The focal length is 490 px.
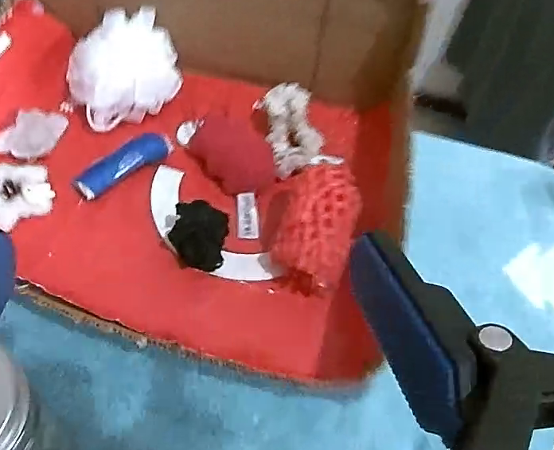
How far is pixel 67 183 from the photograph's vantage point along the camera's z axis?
1.119 ft

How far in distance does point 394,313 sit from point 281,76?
0.352 metres

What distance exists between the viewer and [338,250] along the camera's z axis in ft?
0.989

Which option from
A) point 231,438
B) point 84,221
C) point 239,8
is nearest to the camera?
point 231,438

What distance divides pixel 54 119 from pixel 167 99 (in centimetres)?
9.4

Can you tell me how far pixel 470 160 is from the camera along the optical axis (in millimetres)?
423

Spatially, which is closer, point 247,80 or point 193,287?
point 193,287

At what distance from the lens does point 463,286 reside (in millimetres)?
346

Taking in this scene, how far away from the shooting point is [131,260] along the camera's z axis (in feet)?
1.038

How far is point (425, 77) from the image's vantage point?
146.5 cm

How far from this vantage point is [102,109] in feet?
1.159

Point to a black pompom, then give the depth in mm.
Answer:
(199,232), 305 mm

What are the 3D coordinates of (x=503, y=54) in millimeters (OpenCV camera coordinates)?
(514, -335, 958)

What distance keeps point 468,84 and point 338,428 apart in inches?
43.84

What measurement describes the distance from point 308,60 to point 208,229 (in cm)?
18.3

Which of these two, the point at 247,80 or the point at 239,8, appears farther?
the point at 247,80

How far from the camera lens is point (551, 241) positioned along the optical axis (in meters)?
0.378

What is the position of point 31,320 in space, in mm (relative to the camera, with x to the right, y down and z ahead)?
(-151, 68, 283)
